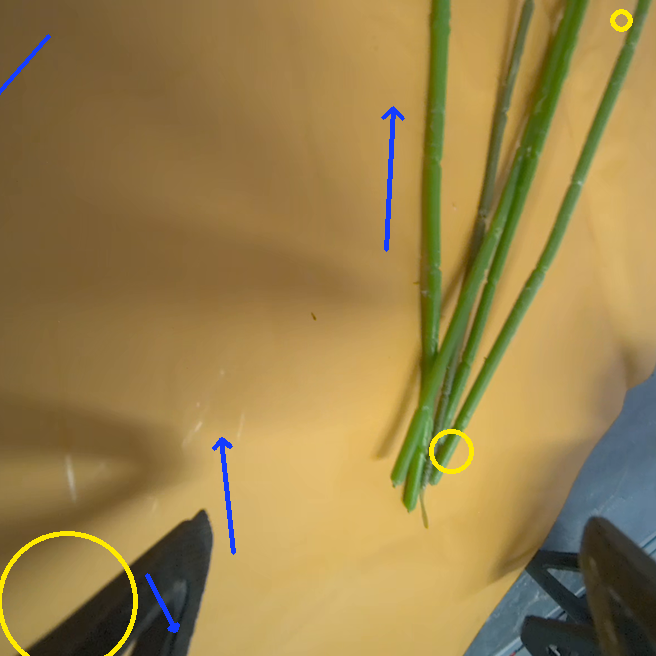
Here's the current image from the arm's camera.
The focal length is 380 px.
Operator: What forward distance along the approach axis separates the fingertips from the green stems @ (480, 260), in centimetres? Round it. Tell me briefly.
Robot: About 9 centimeters along the axis.
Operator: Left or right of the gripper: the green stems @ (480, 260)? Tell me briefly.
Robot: right
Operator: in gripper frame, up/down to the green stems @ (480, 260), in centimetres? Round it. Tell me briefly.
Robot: Around 4 centimeters up, I think.
